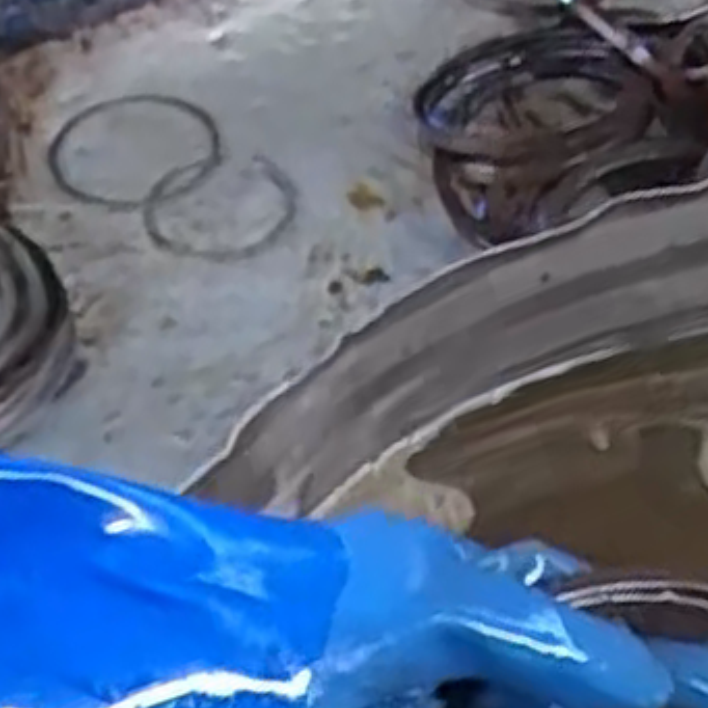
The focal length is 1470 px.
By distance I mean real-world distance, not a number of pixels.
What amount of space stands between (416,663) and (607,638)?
0.160ft

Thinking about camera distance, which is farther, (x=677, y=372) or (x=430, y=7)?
(x=430, y=7)

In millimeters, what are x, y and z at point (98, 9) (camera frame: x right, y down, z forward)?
(-206, -278, 1188)

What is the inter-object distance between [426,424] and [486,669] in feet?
0.765

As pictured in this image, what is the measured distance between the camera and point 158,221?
1055 millimetres

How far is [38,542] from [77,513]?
0.034 ft

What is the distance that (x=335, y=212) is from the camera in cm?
107.9

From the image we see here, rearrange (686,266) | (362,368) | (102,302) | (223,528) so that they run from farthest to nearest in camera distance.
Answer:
(102,302) > (686,266) > (362,368) > (223,528)

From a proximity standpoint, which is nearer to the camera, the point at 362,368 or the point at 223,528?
the point at 223,528

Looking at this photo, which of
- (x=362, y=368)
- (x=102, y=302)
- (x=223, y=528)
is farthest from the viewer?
(x=102, y=302)

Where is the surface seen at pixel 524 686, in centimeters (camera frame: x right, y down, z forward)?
(4.0, 7.8, 35.2)

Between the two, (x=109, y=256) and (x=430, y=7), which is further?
(x=430, y=7)

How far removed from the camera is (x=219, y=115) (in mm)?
1125

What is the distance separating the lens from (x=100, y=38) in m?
1.163

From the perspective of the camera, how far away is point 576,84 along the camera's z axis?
43.76 inches

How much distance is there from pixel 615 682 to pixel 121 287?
2.333 ft

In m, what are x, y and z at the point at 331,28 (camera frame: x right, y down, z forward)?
(-0.019, -0.269, 1.207)

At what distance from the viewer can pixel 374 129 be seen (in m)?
1.132

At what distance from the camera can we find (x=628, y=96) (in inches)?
42.25

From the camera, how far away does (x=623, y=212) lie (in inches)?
21.47

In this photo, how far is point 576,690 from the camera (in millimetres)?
354

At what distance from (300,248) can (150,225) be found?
0.107 metres
